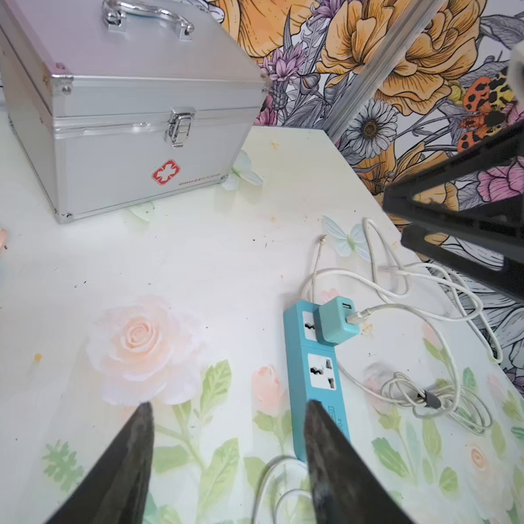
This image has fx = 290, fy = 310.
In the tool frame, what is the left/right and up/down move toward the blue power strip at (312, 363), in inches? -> Right by 4 in / down by 7 in
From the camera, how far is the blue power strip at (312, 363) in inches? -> Approx. 13 in
